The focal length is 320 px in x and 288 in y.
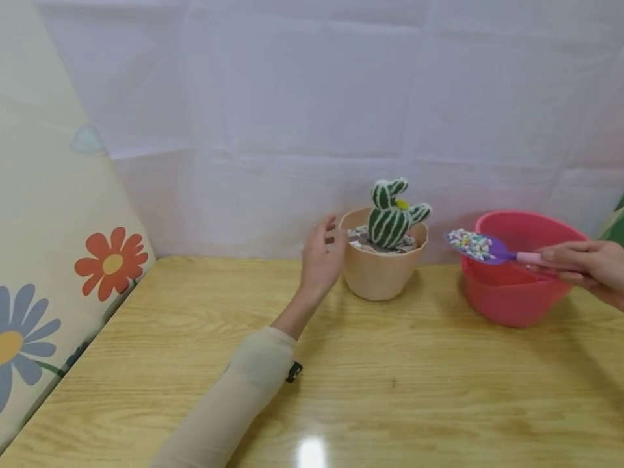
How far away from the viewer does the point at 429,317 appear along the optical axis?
0.593 metres

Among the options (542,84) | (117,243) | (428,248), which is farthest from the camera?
(428,248)

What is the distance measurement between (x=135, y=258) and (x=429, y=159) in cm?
61.6

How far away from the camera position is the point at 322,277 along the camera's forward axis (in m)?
0.479

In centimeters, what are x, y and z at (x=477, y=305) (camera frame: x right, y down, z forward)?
(32.4, 15.6, 58.1)

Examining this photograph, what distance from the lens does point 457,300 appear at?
0.626 metres

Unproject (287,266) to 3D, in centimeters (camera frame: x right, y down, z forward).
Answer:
(-5.0, 7.7, 70.7)

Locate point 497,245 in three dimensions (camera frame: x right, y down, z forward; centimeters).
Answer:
(29.8, 2.1, 47.3)

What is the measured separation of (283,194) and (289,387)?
14.85 inches

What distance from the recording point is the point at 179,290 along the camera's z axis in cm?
67.2

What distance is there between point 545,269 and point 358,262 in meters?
0.295

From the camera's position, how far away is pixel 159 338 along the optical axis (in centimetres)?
57.7

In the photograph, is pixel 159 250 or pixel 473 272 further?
pixel 159 250

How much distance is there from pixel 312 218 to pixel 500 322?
0.440 metres

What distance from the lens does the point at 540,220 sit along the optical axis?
0.545 meters

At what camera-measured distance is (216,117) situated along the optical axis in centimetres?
57.3

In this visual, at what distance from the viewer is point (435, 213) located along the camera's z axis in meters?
0.652

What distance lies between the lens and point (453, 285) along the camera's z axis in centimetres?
66.6

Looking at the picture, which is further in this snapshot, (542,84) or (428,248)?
(428,248)

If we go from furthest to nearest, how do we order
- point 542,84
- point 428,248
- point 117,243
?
1. point 428,248
2. point 117,243
3. point 542,84

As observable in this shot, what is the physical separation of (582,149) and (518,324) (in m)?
0.387

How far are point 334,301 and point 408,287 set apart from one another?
16.4 centimetres

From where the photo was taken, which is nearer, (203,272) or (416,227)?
(416,227)
